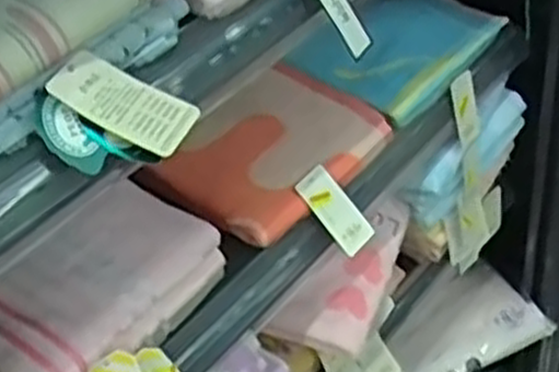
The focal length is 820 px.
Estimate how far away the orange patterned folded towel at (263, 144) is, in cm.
76.4
